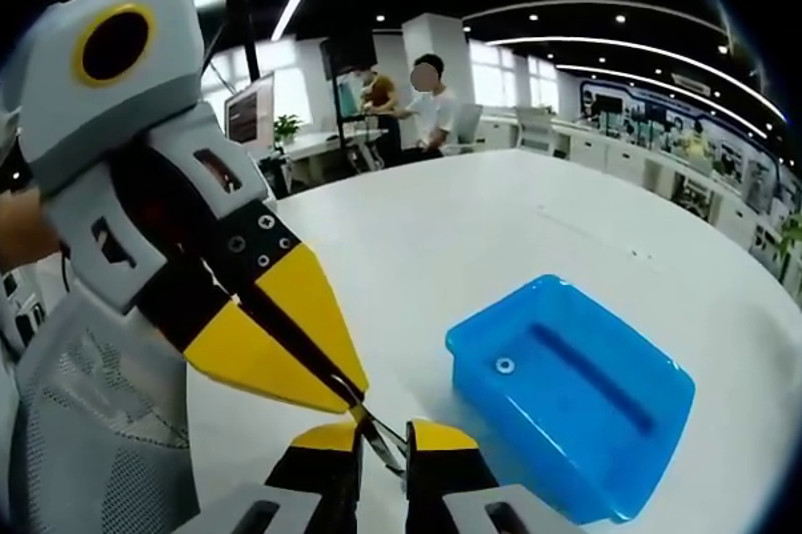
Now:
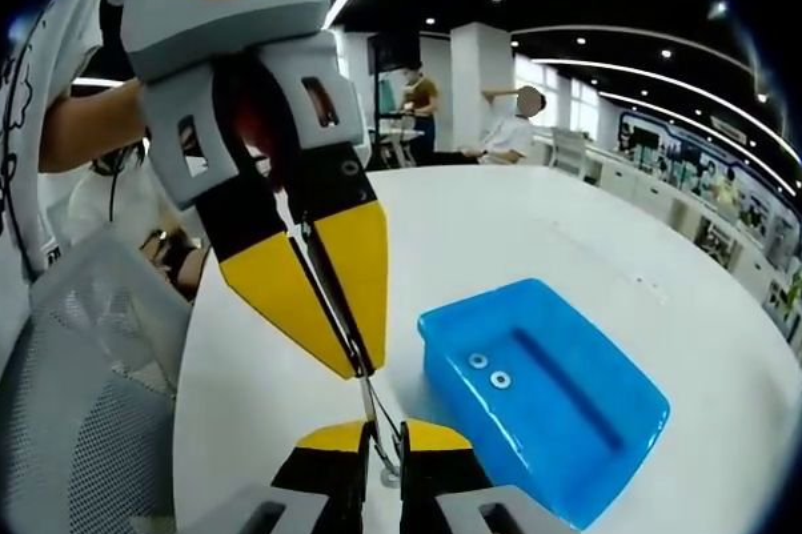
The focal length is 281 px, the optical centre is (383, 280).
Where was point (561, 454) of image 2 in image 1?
[600, 443]
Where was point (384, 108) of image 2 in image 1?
[345, 111]
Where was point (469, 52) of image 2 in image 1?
[422, 44]
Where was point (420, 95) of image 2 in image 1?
[378, 93]
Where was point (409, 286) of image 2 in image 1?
[414, 298]
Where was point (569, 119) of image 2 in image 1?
[530, 96]
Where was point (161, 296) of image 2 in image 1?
[152, 348]
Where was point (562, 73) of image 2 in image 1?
[518, 52]
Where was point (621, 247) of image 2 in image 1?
[610, 221]
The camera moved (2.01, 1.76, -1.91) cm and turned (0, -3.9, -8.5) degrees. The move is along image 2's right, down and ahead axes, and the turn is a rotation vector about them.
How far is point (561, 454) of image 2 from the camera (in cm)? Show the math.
In image 1: (600, 443)
Lens distortion: too large to triangulate
Depth ≈ 13.9 cm
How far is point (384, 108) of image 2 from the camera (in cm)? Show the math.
In image 1: (345, 111)
Lens distortion: too large to triangulate
Depth ≈ 154.5 cm
